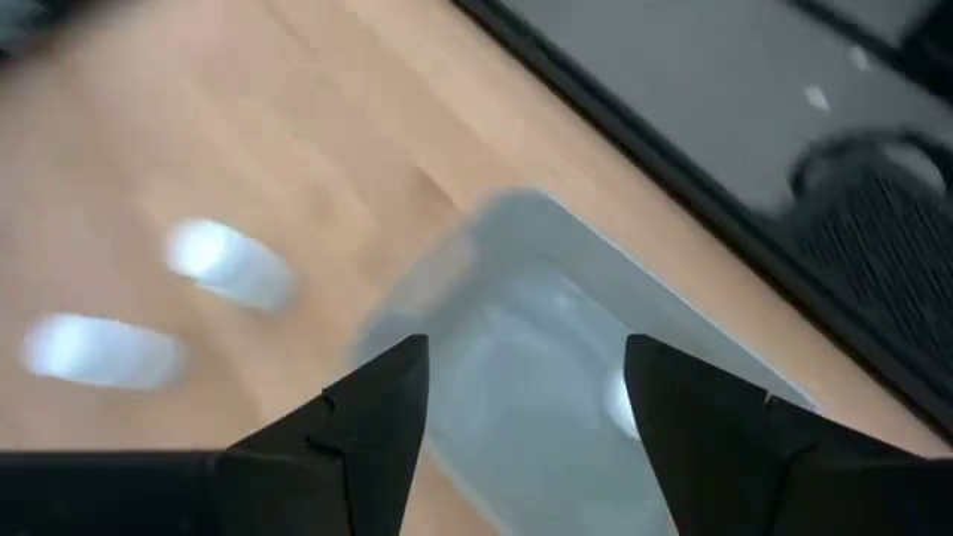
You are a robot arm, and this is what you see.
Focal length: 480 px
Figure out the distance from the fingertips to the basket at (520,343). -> about 20.1 cm
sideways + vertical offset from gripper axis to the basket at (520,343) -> right by 1.6 cm, then down by 9.6 cm
